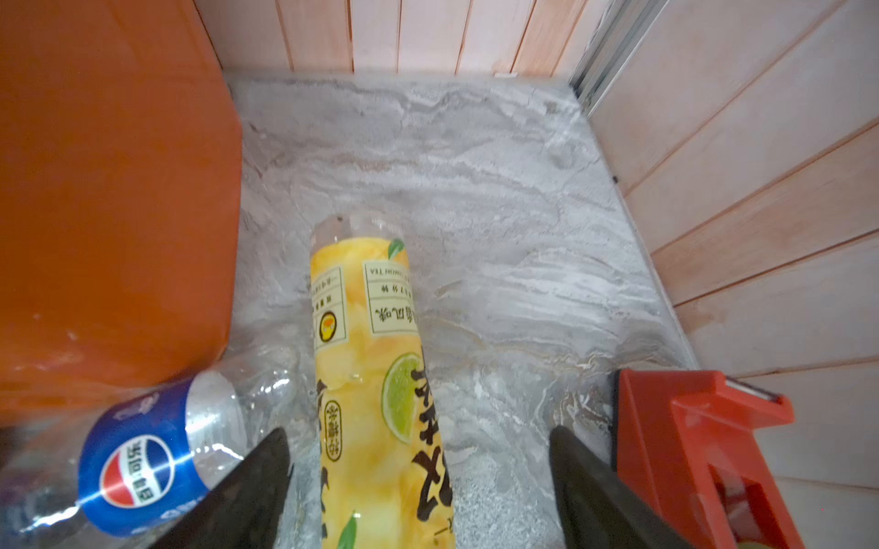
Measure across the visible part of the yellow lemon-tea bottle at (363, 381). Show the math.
Physical span ~ 5.8 cm
Opposite edges: (316, 384), (427, 379)
Span in pixels = sqrt((427 - 316)**2 + (384 - 379)**2) = 111 px
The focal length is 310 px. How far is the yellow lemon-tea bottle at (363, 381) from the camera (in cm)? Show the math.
Depth = focal length * physical span / span in pixels = 310 * 5.8 / 111 = 16.2 cm
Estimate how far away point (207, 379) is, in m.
0.157
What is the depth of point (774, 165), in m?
0.231
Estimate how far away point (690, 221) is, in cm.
29.2
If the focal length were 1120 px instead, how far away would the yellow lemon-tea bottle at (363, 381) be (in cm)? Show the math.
Depth = focal length * physical span / span in pixels = 1120 * 5.8 / 111 = 58.5 cm
